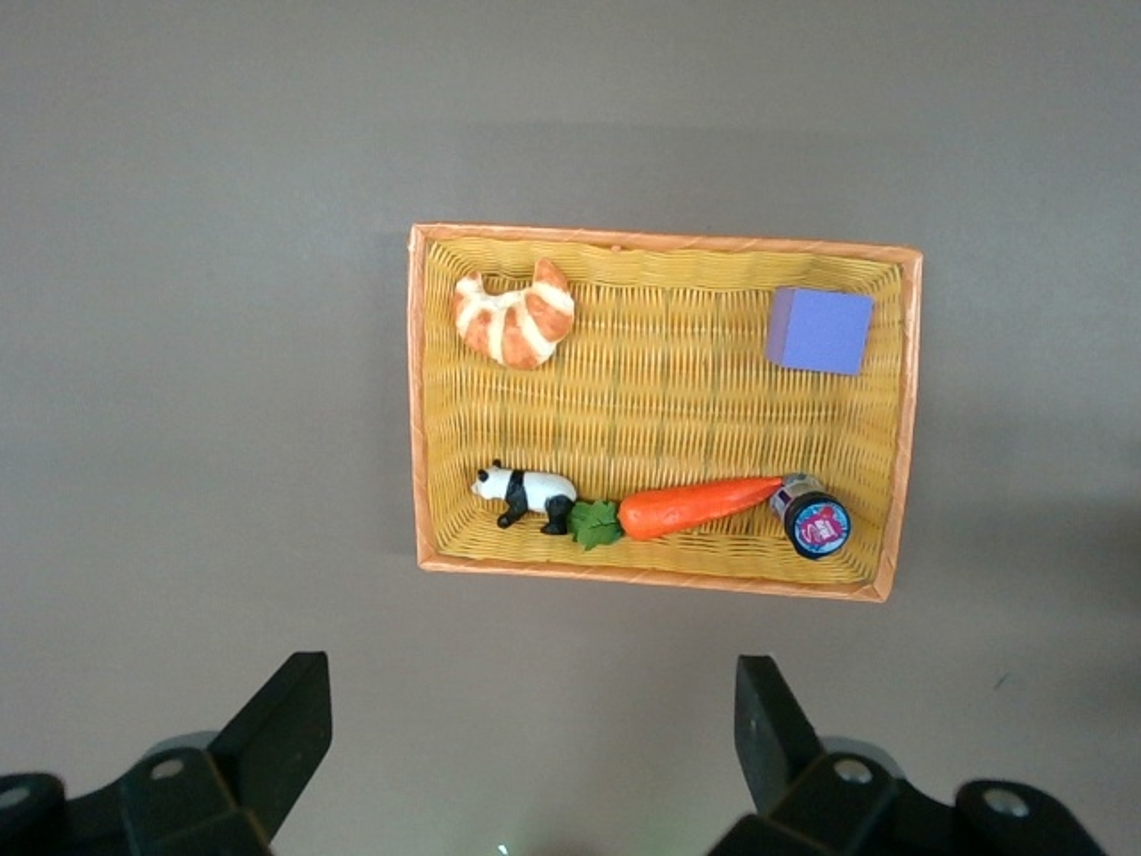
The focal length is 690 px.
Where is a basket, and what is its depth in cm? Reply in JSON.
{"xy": [660, 393], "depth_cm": 60.8}
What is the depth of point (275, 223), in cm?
60.5
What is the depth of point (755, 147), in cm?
57.2
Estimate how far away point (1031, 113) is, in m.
0.556
